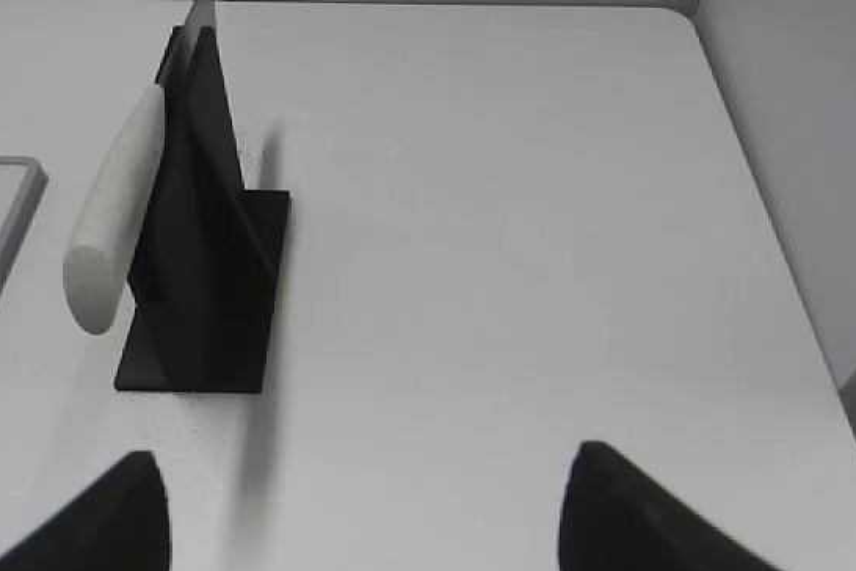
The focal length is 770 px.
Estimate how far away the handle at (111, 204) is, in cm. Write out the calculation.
Physical size ≈ 2.3 cm
Opposite edges: (86, 197), (145, 215)
Size in the image = √((145 − 86)² + (215 − 197)²) = 62 px
Depth = focal length × physical size / size in the image = 770 × 2.3 / 62 = 28.6 cm
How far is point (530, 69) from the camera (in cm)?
57.7
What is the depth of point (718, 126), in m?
0.536
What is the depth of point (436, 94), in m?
0.561
